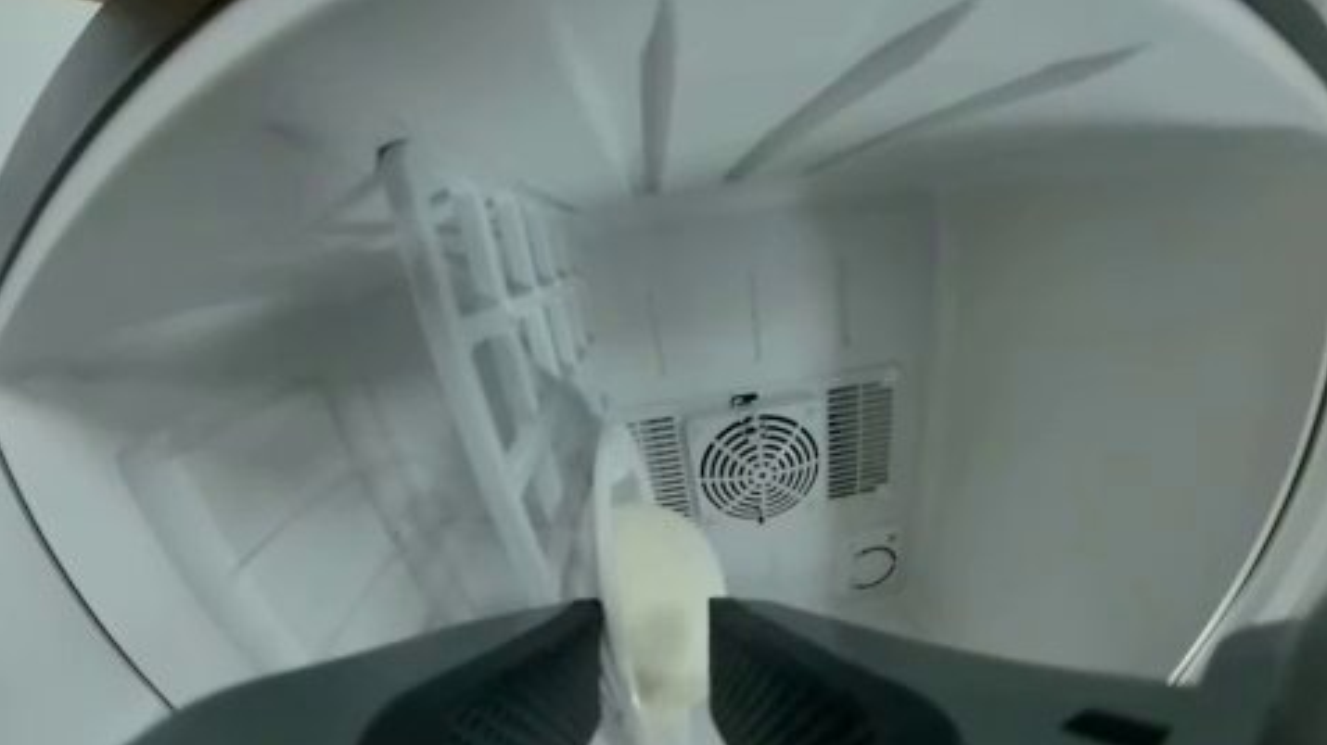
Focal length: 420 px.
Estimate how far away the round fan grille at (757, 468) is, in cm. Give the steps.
True size ≈ 8.1 cm
Opposite edges: (699, 468), (819, 468)
Size in pixels = 819 − 699 = 120 px
Depth = focal length × true size / size in pixels = 420 × 8.1 / 120 = 28.4 cm
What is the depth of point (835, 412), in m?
0.26
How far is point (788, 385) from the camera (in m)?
0.26
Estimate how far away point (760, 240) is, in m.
0.22
